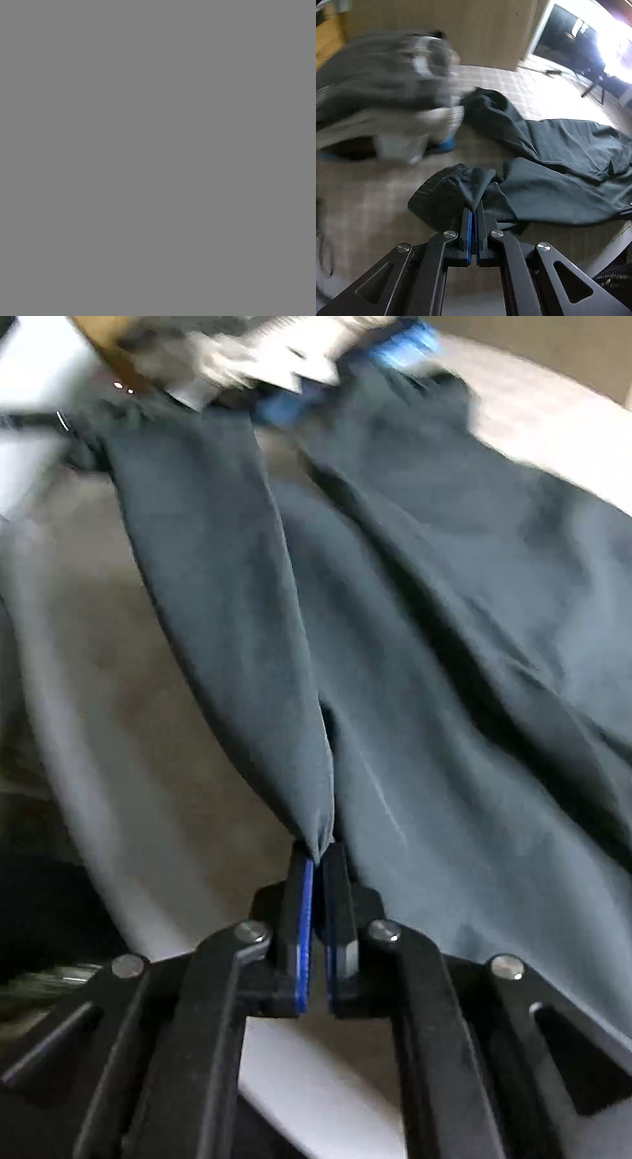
The picture puts the trousers at (568, 168) at a depth of 264 mm.
The pale checked bed cover at (543, 90) has a depth from the camera of 456 mm.
The range from the camera to pixel (540, 115) is 387 mm.
From where the picture was taken, pixel (553, 221) is about 190 mm away.
The 3D distance between the trousers at (568, 168) and pixel (553, 221) comes to 129 mm.
Of pixel (352, 164) and pixel (473, 203), the more distant from the viewpoint is pixel (352, 164).
Looking through the camera, pixel (505, 52) is about 385 mm away.
When pixel (434, 154) and pixel (529, 236) are compared by camera distance, the farther is pixel (434, 154).
